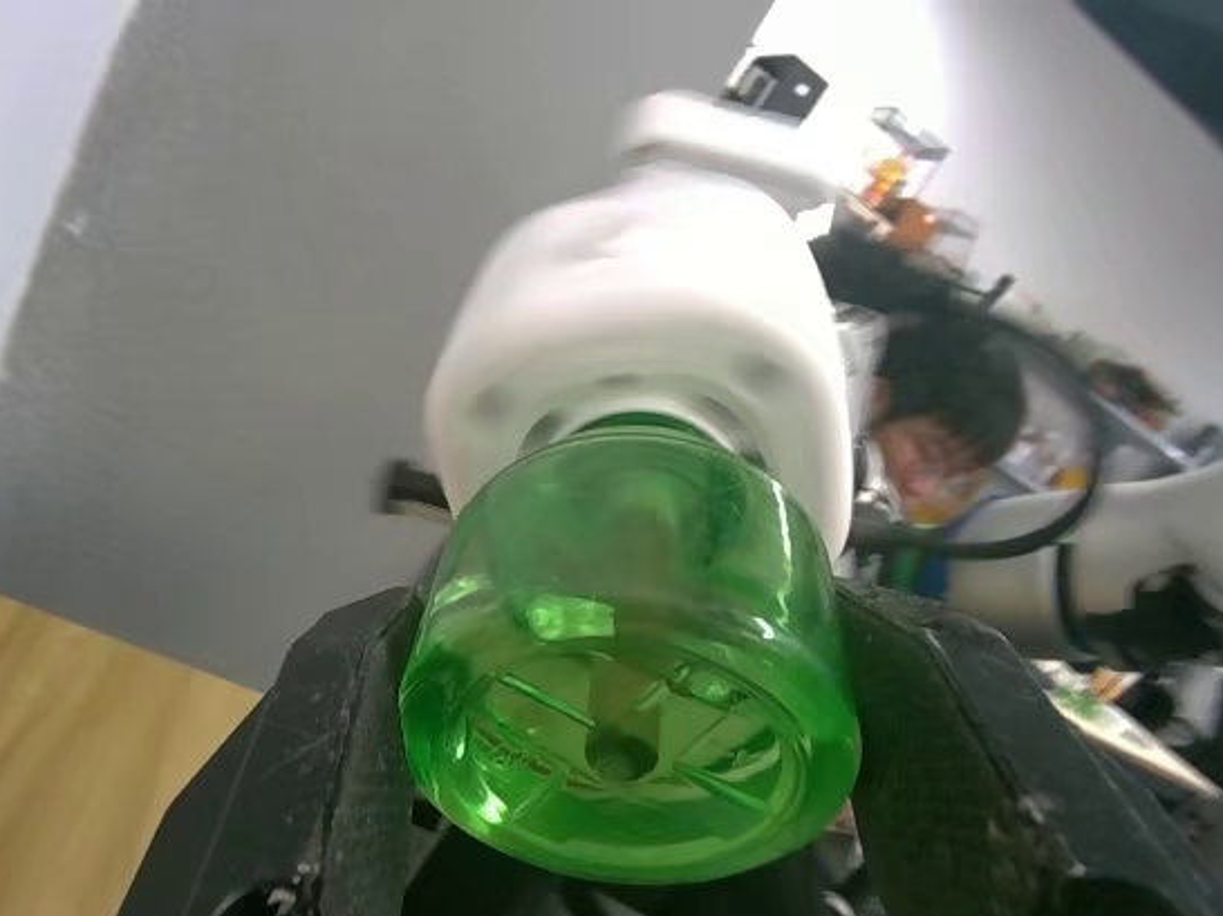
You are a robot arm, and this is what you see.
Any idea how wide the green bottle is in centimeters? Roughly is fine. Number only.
4
